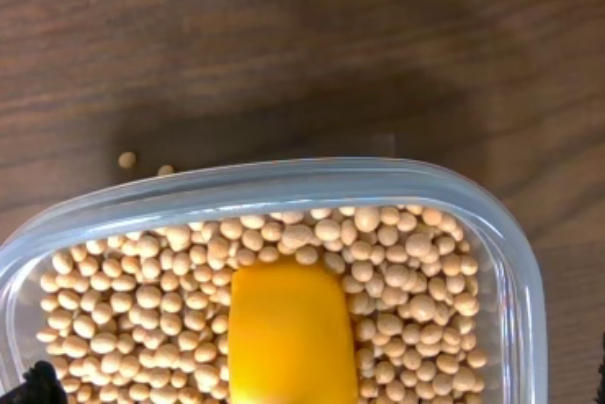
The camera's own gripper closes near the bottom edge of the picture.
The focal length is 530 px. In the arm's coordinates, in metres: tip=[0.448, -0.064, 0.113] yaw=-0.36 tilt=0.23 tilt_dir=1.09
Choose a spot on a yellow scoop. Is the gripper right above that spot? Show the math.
Yellow scoop: pixel (293, 367)
Where the gripper would land: (310, 285)
Error right in the image ~ -0.005 m
Error up in the image ~ -0.021 m
Image right, in the arm's axes = (cos(yaw), sin(yaw)) = (cos(-0.36), sin(-0.36)) = (0.936, -0.352)
Image up, in the arm's axes = (-sin(yaw), cos(yaw)) = (0.352, 0.936)
Move = error right * image right + error up * image up = -0.005 * (0.936, -0.352) + (-0.021) * (0.352, 0.936) = (-0.012, -0.018) m
Target = tip + move = (0.448, -0.064) + (-0.012, -0.018) = (0.436, -0.082) m
Distance to move = sqrt((-0.012)**2 + (-0.018)**2) = 0.022 m
Lined up (within 0.02 m)? 0.022 >= 0.02, so no
